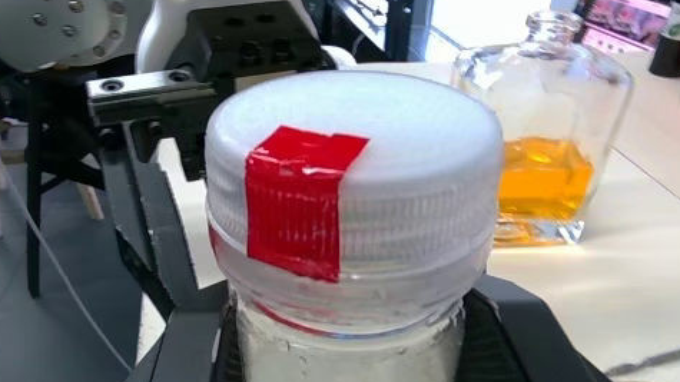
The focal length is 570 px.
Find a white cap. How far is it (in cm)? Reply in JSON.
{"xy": [417, 206], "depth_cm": 6.2}
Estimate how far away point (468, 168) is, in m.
0.06
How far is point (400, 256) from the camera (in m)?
0.06
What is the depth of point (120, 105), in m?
0.15
